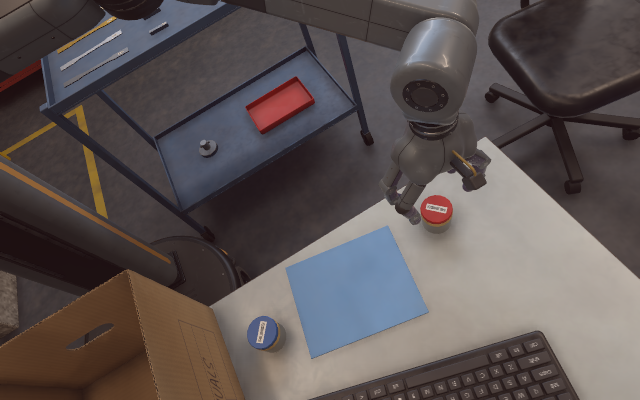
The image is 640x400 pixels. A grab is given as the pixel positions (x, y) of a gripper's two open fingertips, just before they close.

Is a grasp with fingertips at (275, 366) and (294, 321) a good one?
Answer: No

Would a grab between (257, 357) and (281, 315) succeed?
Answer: Yes

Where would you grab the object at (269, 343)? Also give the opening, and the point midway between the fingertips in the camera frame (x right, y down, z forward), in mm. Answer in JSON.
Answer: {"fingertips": [[258, 356], [278, 315]], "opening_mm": 77, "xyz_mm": [-92, 242, 701]}

